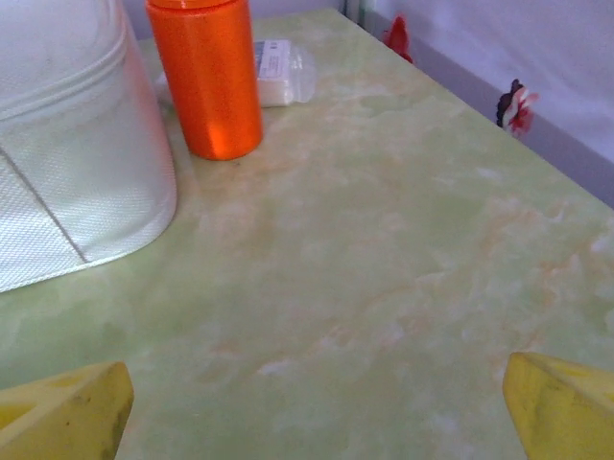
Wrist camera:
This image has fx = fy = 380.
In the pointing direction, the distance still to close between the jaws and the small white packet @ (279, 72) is 23.1 cm.
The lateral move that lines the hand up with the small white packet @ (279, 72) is 2.4 cm to the left.
